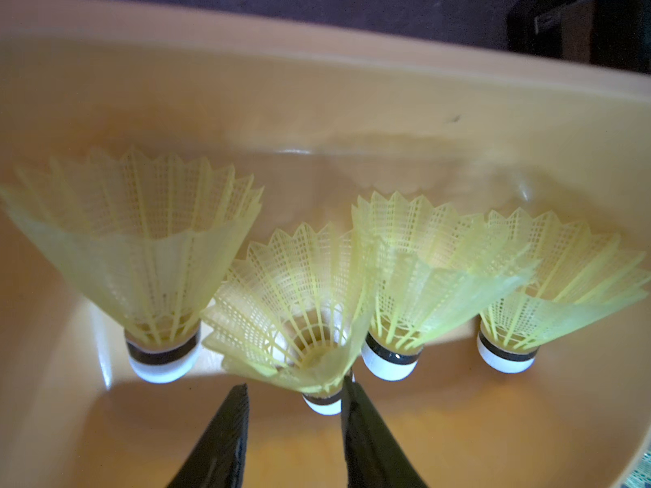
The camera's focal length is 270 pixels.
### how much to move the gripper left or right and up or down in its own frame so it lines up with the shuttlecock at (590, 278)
right by 13.0cm; up by 2.0cm

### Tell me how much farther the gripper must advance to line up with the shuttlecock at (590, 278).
about 3.8cm

